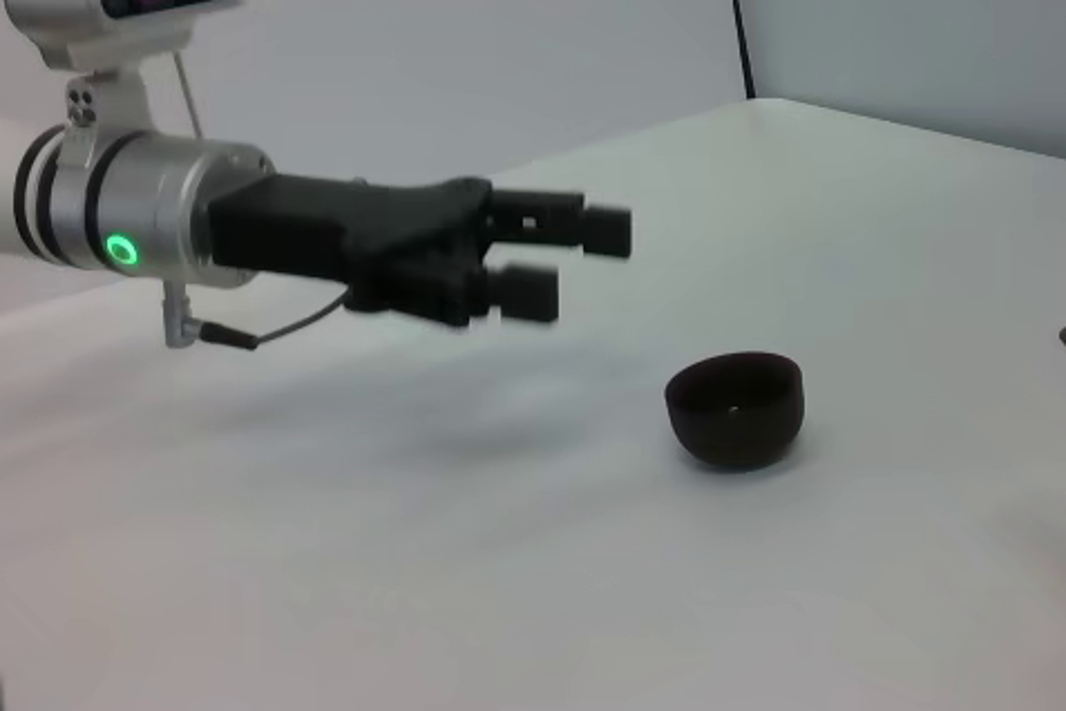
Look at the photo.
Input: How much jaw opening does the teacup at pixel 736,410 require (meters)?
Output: ~0.048m
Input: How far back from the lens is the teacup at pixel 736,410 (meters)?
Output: ~0.481m
